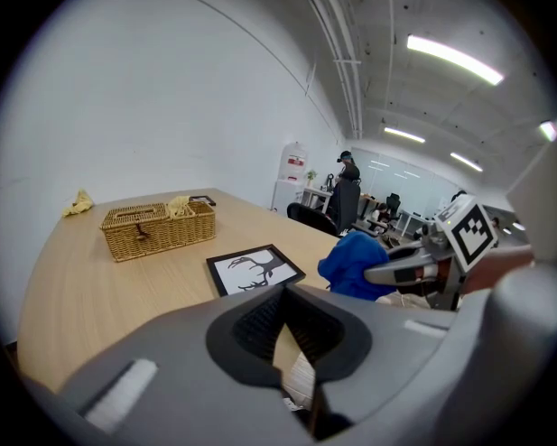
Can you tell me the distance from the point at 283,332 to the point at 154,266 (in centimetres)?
31.4

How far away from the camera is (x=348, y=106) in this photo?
7.597 ft

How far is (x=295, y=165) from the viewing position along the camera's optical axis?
1.573 metres

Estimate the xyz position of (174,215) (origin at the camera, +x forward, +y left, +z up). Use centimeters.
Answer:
(35.8, 31.8, 2.2)

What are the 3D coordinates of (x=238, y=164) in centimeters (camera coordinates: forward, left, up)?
(112.7, 35.3, 51.8)

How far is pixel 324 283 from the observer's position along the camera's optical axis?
0.316 m

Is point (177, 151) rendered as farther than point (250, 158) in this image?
No

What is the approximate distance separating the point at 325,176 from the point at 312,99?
2.111 m

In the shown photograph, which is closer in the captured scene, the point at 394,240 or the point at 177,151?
the point at 177,151

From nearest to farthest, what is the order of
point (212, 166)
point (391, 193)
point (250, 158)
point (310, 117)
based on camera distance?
point (212, 166) → point (250, 158) → point (310, 117) → point (391, 193)

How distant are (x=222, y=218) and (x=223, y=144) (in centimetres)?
71.9

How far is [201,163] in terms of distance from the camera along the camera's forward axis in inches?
33.35

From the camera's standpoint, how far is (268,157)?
1.415 m

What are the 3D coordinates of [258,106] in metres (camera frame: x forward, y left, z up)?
(1.005, 0.182, 1.069)

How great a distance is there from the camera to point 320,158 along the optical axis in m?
2.774

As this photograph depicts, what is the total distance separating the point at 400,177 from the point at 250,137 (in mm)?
5077

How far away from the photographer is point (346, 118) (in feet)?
11.313

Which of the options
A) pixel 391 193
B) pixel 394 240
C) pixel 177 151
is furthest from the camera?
pixel 391 193

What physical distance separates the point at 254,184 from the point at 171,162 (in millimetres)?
830

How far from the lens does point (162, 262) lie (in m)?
0.268

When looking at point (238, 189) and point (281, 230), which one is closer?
point (281, 230)

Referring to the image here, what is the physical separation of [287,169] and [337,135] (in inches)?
112.62

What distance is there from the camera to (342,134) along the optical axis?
373.2 centimetres
